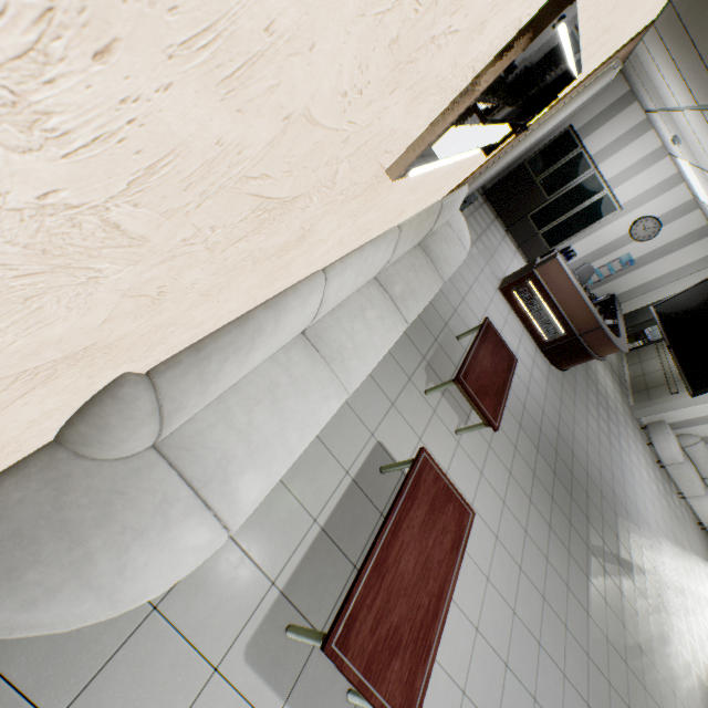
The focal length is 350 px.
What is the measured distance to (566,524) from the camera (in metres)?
5.26

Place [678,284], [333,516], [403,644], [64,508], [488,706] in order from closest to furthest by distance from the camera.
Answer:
1. [64,508]
2. [403,644]
3. [333,516]
4. [488,706]
5. [678,284]

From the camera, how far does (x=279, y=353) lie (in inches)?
91.5

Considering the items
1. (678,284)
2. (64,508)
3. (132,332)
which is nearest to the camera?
(132,332)

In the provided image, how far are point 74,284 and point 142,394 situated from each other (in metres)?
0.75

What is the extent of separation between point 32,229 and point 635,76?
884 centimetres

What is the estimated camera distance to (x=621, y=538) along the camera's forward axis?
6.38 meters

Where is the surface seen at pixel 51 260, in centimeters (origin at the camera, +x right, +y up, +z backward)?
(-48, 15, -56)

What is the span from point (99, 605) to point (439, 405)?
3.64 metres

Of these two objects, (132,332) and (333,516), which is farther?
(333,516)

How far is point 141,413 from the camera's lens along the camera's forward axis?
1345 millimetres

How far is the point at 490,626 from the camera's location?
11.4 ft

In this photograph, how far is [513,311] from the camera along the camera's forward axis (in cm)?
727

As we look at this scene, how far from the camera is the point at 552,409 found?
21.8 feet

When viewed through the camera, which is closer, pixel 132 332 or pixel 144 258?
pixel 144 258

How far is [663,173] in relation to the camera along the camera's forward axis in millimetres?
7680

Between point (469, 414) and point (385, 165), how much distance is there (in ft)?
12.8

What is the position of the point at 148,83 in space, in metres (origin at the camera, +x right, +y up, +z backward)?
(-0.23, 0.31, -0.40)

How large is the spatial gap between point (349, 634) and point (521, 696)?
8.89ft

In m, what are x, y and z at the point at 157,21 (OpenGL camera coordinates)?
(-0.20, 0.33, -0.35)

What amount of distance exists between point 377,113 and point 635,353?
15273 mm

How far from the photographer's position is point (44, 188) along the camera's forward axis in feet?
1.42

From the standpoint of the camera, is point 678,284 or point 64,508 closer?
point 64,508
